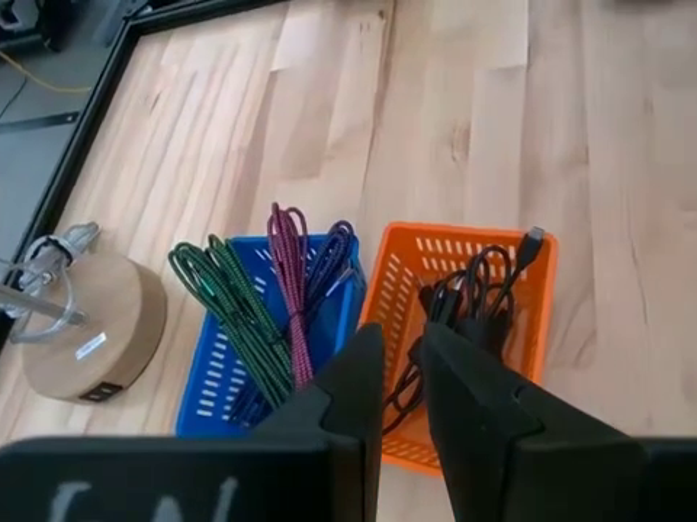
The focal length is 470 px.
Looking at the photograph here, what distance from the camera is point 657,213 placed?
12.66 inches

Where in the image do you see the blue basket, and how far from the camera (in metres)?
(235, 380), 0.362 metres

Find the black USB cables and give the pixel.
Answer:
(477, 290)

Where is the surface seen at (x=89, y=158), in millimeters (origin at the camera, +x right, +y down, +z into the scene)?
(-327, -129, 601)

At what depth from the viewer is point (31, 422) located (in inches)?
17.72

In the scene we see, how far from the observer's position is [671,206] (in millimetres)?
320

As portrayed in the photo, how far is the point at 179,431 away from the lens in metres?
0.319

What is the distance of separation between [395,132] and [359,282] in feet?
0.550

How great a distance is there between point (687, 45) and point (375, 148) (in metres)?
0.267

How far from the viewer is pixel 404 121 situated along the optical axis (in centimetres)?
44.0

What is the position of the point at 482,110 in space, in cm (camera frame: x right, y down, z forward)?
(11.9, -13.3, 41.2)

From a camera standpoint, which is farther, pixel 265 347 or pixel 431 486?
pixel 265 347

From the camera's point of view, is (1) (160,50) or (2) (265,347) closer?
(2) (265,347)

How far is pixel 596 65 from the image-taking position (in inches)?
15.35

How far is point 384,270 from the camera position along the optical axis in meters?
0.321

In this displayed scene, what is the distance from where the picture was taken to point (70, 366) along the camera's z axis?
0.417 meters

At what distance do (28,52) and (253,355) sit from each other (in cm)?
335.6

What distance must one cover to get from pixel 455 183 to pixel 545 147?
77 mm

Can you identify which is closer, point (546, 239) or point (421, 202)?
point (546, 239)
